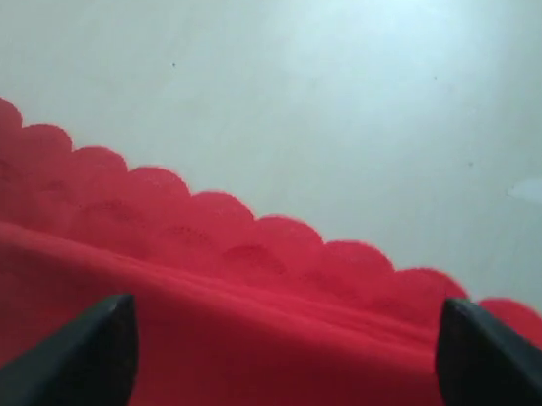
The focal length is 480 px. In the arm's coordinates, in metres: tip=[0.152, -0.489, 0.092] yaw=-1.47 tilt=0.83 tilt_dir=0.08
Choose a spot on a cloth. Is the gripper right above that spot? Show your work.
Cloth: at (269, 382)
Spot straight below the gripper: (284, 383)
Offset right in the image ~ -0.006 m
Offset up in the image ~ 0.001 m
Image right, in the arm's axes = (cos(yaw), sin(yaw)) = (cos(-1.47), sin(-1.47)) = (0.101, -0.995)
Image up, in the arm's axes = (-sin(yaw), cos(yaw)) = (0.995, 0.101)
Move = offset right * image right + offset up * image up = -0.006 * (0.101, -0.995) + 0.001 * (0.995, 0.101) = (0.000, 0.006) m
New position = tip + move = (0.152, -0.489) + (0.000, 0.006) = (0.152, -0.483) m
Length of the move = sqrt(0.000**2 + 0.006**2) = 0.006 m
Lined up (within 0.02 m)? 0.006 < 0.02, so yes
